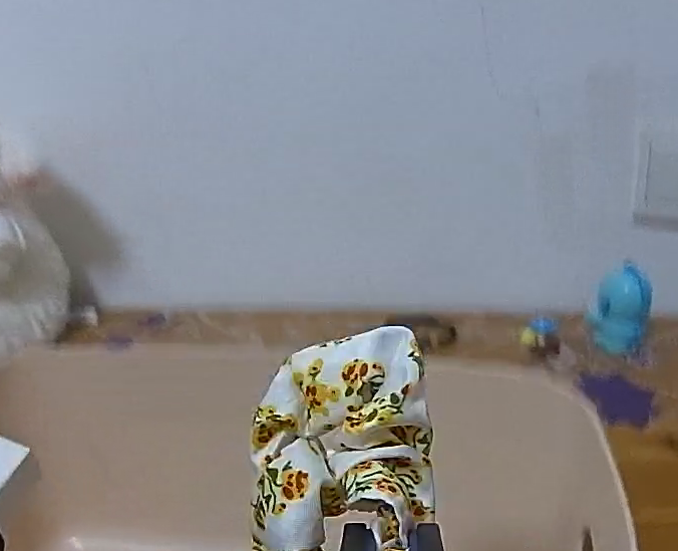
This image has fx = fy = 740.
* **true distance the floral scrunchie located at (347,440) to the spot at (500,480):** 21 cm.
* **estimated 3D distance, the spot at (490,379) to the spot at (580,384):** 25 cm.
* **the spot at (144,223) z distance from camera:** 68 cm.
* **the spot at (490,379) or the floral scrunchie located at (347,440) in front:** The floral scrunchie located at (347,440).
* **farther from camera (the spot at (565,461) vs the spot at (665,390)):** The spot at (665,390).
* **the spot at (580,384)/the spot at (500,480) farther from lens:** The spot at (580,384).
